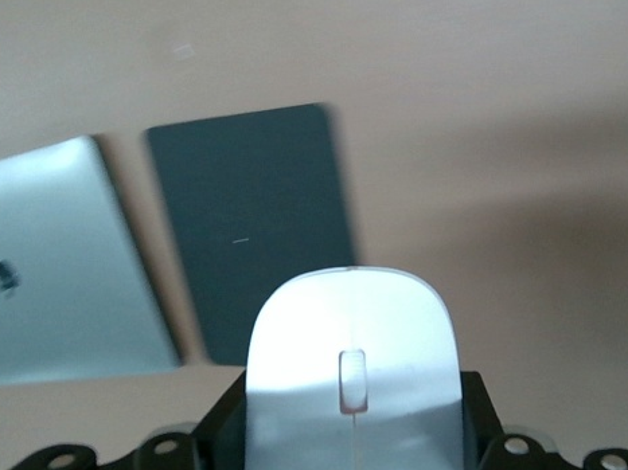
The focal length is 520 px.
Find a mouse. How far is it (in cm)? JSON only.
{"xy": [354, 412], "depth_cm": 12.9}
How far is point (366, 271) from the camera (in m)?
0.142
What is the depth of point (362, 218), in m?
0.374
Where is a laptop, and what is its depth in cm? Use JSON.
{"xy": [58, 305], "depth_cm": 47.2}
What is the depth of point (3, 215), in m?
0.459
